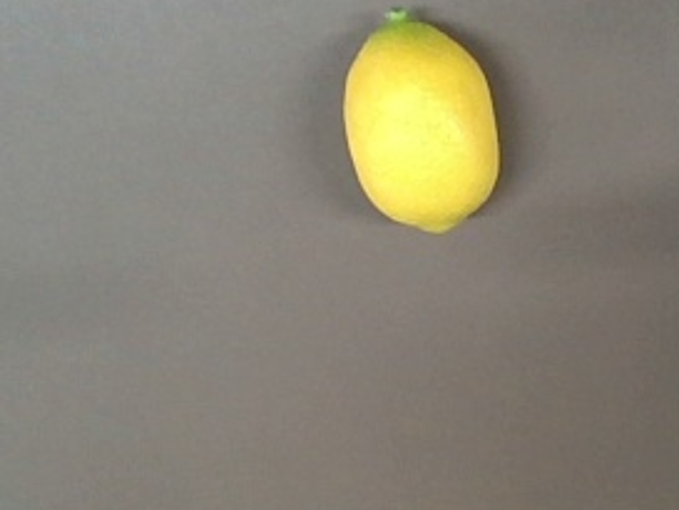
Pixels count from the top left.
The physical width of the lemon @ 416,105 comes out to 2.4 in.
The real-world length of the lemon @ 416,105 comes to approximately 3.7 in.
